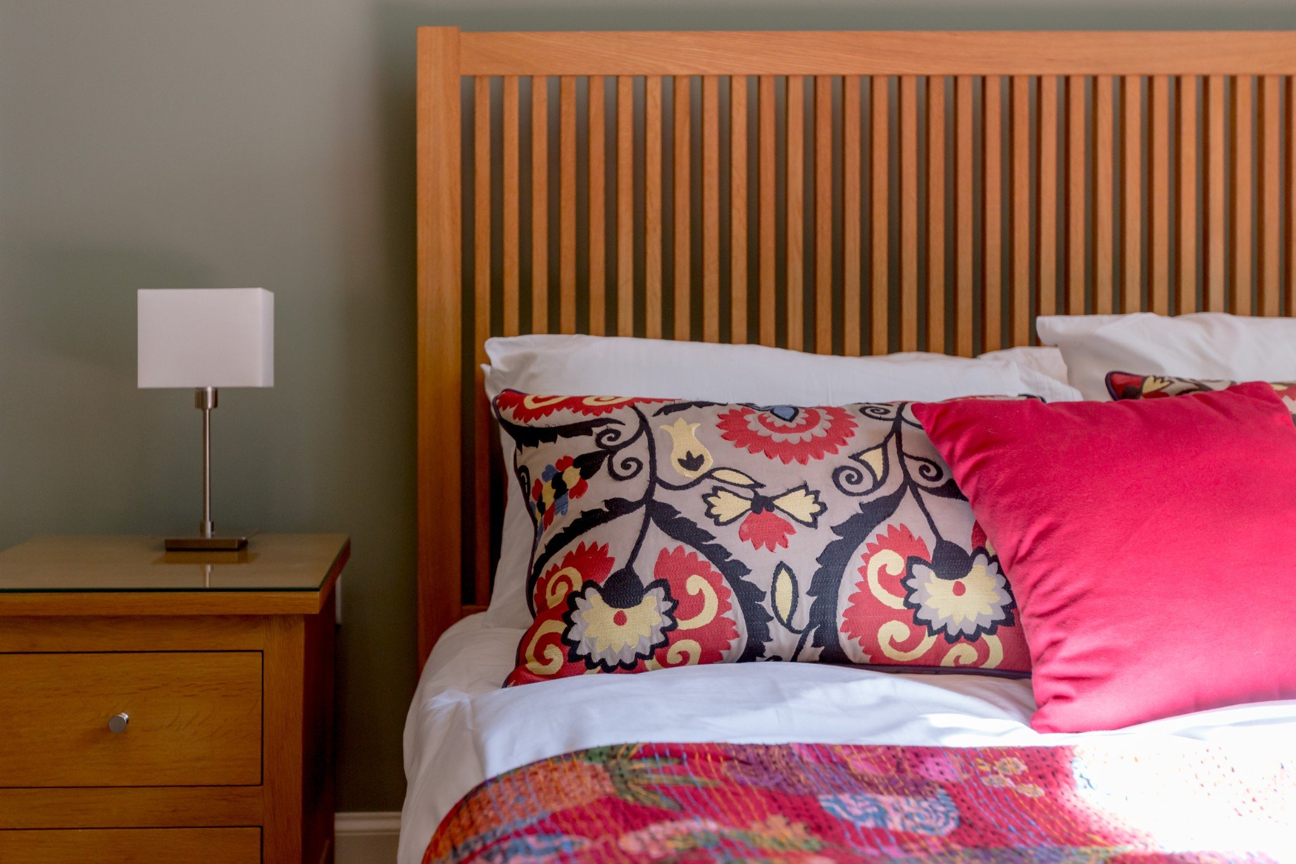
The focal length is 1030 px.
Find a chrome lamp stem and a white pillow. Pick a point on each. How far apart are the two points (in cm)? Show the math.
Chrome lamp stem: pixel (206, 407), depth: about 136.6 cm
White pillow: pixel (713, 386), depth: about 130.7 cm
Offset across the image: about 66.9 cm
Depth offset = 136.6 - 130.7 = 5.9 cm
Straight-line distance = sqrt(offset across the image^2 + depth offset^2) = sqrt(66.9^2 + 5.9^2) = 67.2 cm
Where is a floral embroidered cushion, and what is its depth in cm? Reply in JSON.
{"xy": [748, 538], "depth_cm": 101.4}
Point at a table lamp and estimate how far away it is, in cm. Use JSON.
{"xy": [206, 363], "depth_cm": 131.8}
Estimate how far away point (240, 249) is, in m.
1.54
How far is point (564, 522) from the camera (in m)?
1.07
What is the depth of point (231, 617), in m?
1.19
